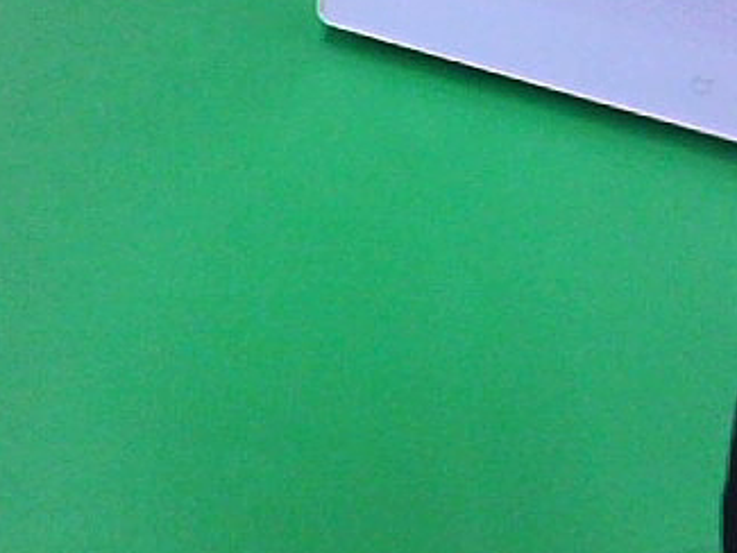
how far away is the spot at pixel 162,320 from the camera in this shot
Depth: 0.432 m.
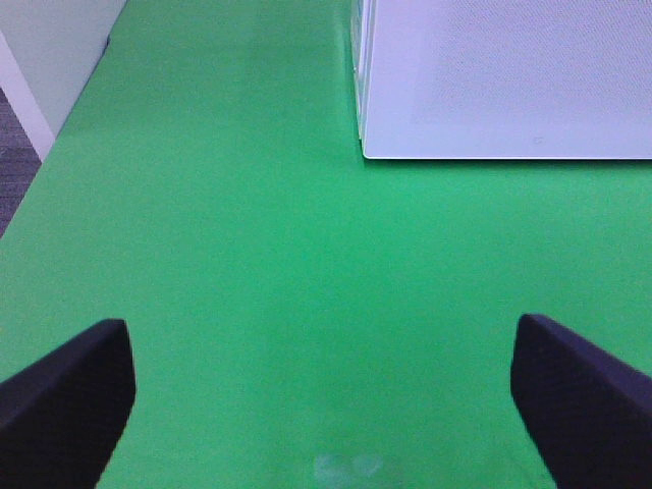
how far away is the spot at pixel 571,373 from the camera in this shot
Depth: 0.097 m.
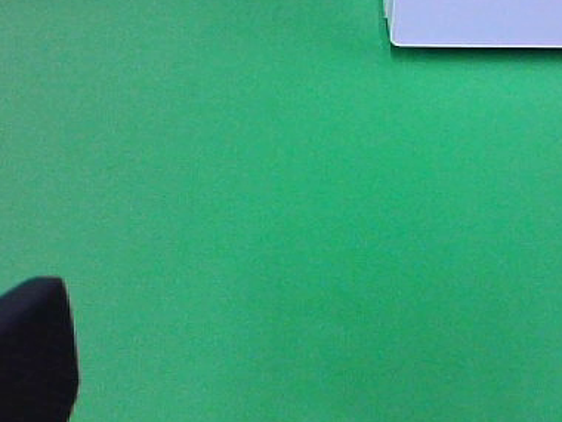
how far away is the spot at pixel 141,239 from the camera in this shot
Depth: 0.434 m.
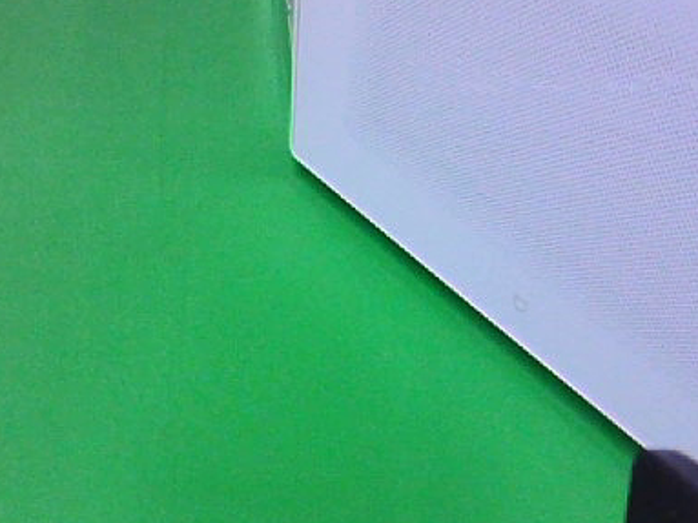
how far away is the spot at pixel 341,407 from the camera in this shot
Depth: 0.429 m.
